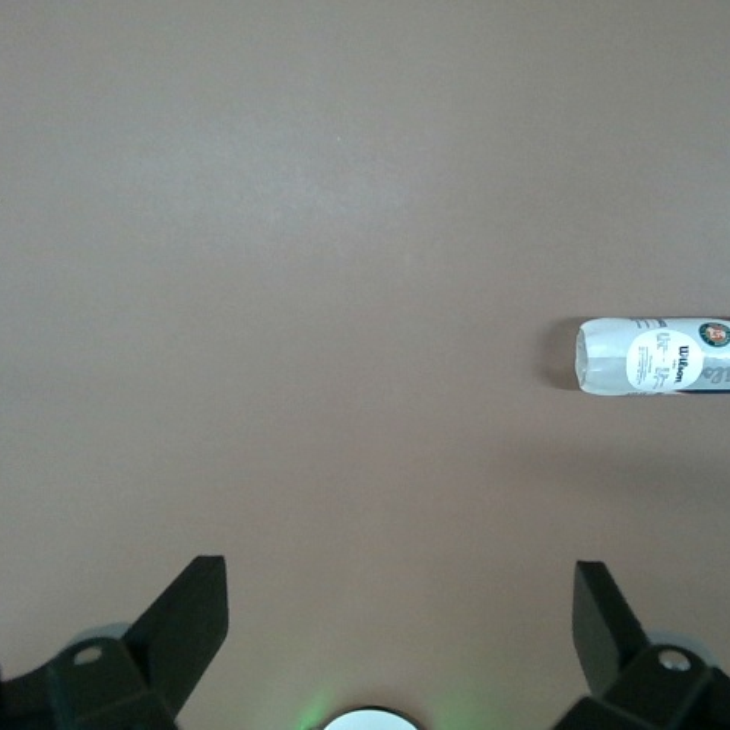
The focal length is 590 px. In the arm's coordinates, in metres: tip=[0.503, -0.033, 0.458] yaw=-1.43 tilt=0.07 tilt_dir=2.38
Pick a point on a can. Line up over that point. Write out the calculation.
Can: pixel (634, 356)
Spot straight below the gripper: (453, 371)
Error right in the image: about 0.170 m
Error up in the image: about 0.022 m
Image right, in the arm's axes = (cos(yaw), sin(yaw)) = (cos(-1.43), sin(-1.43)) = (0.140, -0.990)
Image up, in the arm's axes = (-sin(yaw), cos(yaw)) = (0.990, 0.140)
Move = error right * image right + error up * image up = 0.170 * (0.140, -0.990) + 0.022 * (0.990, 0.140) = (0.046, -0.165) m
Target = tip + move = (0.503, -0.033) + (0.046, -0.165) = (0.549, -0.198) m
Length of the move = sqrt(0.046^2 + (-0.165)^2) = 0.171 m
Lined up already (within 0.02 m)? 0.171 >= 0.02, so no
